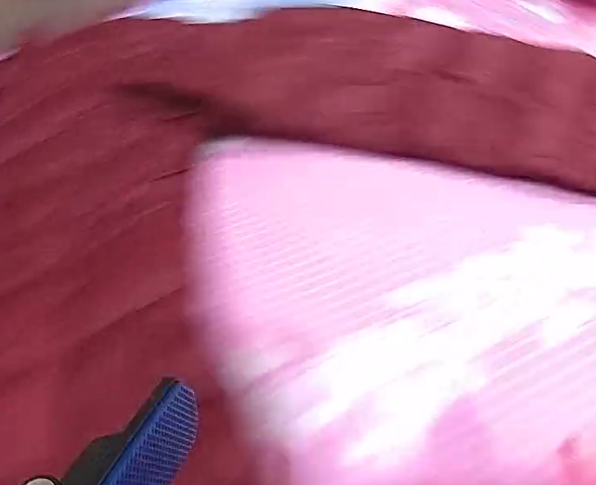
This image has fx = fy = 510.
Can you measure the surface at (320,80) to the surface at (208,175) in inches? approx 3.9 inches
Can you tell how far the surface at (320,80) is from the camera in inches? Somewhere near 13.1 inches.
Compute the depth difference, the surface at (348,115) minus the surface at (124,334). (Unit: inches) Around 3.5 inches deeper.
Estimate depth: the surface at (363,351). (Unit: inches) Approximately 8.5 inches.
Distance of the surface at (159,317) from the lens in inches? Maybe 8.8 inches.
